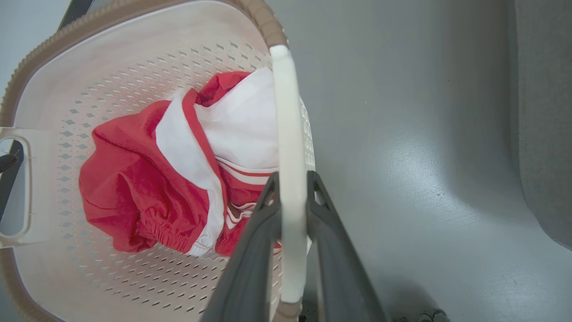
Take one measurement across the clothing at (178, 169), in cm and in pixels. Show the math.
Real size ≈ 14.7 cm
Endpoints: (174, 98), (183, 252)
Apparent size = √((183 - 174)² + (252 - 98)²) = 154 px
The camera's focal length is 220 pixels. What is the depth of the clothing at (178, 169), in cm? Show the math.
Distance = focal length · real size / apparent size = 220 · 14.7 / 154 = 21.0 cm
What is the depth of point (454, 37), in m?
0.197
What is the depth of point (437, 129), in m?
0.200
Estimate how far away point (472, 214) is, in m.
0.194
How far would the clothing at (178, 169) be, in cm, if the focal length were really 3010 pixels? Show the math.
Distance = focal length · real size / apparent size = 3010 · 14.7 / 154 = 287.3 cm
